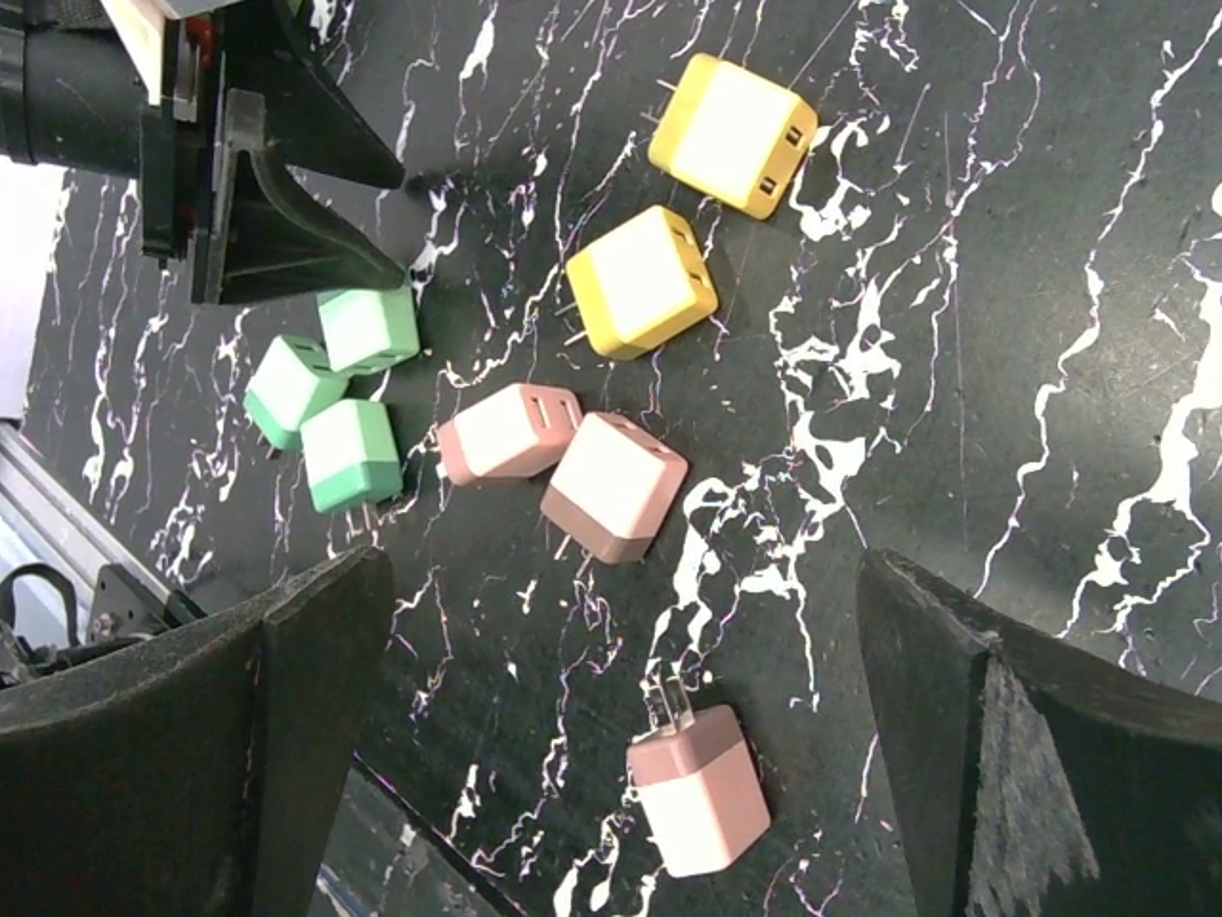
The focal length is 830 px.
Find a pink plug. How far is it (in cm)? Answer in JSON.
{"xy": [506, 438], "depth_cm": 31.2}
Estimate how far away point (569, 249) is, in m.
0.35
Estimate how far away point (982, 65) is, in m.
0.26
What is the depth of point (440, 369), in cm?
38.7
